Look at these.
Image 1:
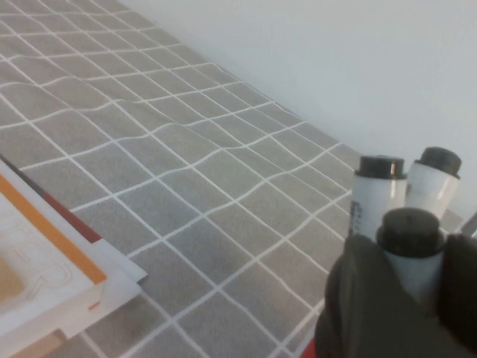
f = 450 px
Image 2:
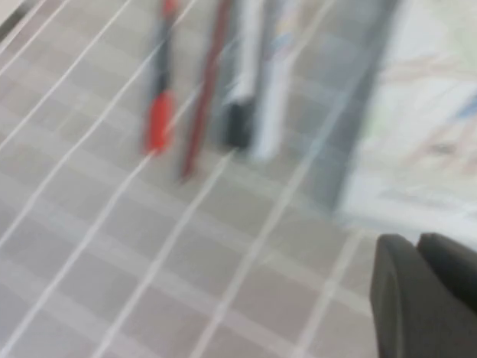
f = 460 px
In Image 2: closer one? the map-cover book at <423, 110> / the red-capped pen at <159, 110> The map-cover book is nearer the lens.
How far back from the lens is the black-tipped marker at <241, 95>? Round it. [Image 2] About 33 centimeters.
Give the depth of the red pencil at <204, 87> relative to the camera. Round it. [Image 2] 34 centimeters from the camera.
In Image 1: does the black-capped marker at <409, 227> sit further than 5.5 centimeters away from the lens yes
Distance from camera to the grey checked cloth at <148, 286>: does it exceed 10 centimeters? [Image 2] yes
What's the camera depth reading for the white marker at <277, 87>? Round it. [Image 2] 33 centimeters from the camera.
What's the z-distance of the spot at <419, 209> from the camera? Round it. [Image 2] 26 centimeters.
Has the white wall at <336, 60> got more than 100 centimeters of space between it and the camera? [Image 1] no
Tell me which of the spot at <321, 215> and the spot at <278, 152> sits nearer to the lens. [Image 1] the spot at <321, 215>
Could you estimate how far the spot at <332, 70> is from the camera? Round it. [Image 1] The spot at <332, 70> sits about 49 centimeters away.
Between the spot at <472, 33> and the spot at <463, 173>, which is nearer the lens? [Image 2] It looks like the spot at <463, 173> is nearer.
